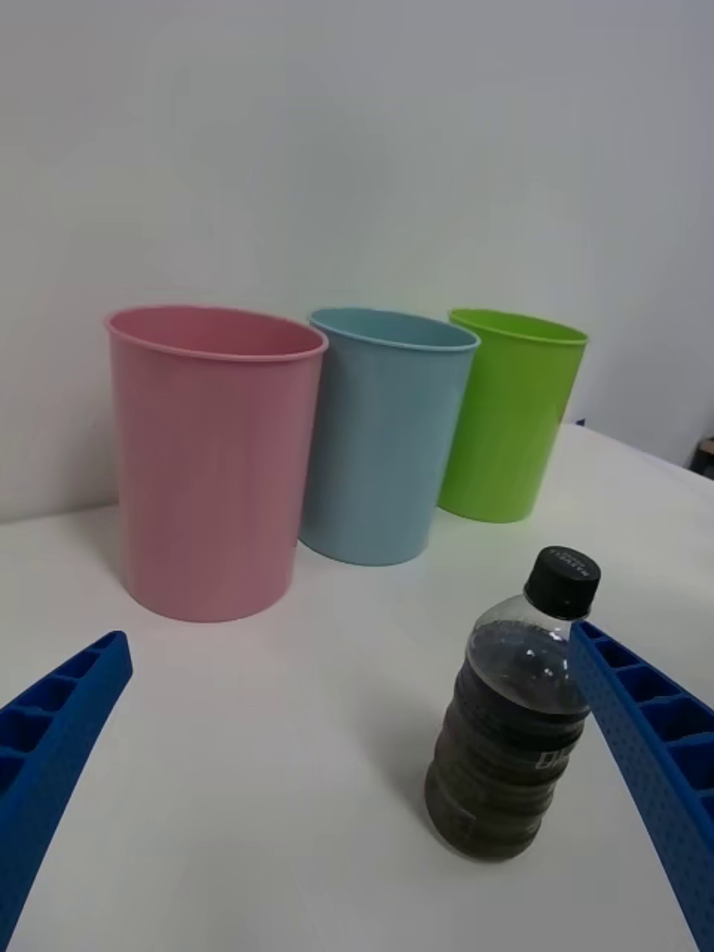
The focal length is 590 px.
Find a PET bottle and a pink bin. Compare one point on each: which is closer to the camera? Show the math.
PET bottle: at (513, 729), depth ≈ 28.4 cm
Pink bin: at (210, 463), depth ≈ 41.3 cm
Comparison: 28.4 < 41.3
Closer to the camera: PET bottle
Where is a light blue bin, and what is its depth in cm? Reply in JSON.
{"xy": [384, 438], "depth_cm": 52.2}
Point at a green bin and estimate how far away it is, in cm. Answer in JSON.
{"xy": [513, 415], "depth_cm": 64.0}
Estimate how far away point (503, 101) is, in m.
0.672
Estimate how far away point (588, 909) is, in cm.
31.1
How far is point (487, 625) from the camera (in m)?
0.300
